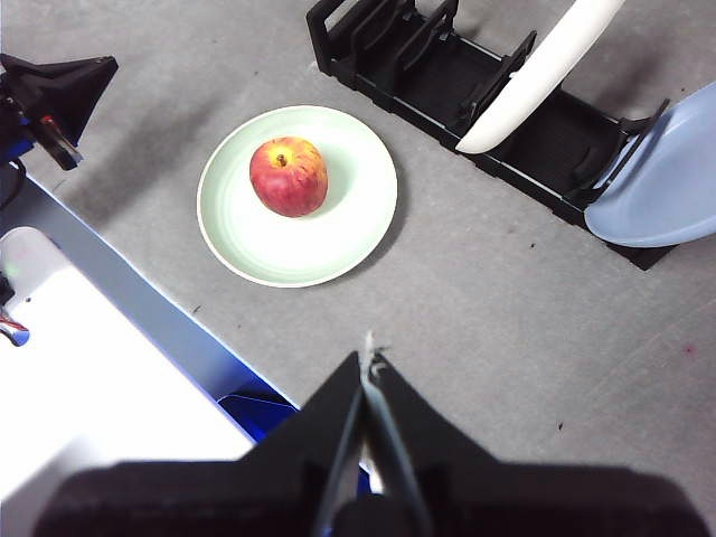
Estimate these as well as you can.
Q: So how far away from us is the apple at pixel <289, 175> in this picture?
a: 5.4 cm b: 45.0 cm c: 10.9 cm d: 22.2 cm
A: b
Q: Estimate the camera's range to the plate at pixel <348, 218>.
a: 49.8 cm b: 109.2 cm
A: a
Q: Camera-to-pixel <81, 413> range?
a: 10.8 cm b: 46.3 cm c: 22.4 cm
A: b
